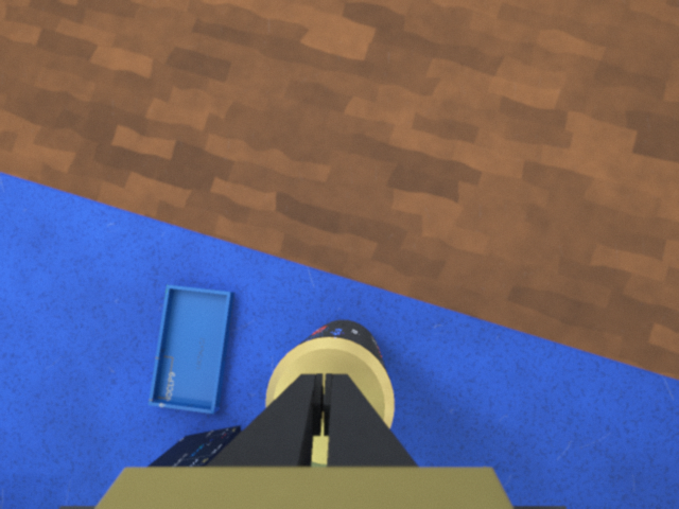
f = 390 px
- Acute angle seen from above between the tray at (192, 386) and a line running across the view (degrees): 84°
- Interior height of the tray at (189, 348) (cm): 0.8 centimeters
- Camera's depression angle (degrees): 83°
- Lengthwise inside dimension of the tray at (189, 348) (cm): 8.3 centimeters
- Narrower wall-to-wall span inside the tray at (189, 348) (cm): 4.4 centimeters
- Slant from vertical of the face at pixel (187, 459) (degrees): 0°
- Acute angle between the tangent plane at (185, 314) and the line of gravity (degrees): 90°
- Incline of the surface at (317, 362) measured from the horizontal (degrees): 0°
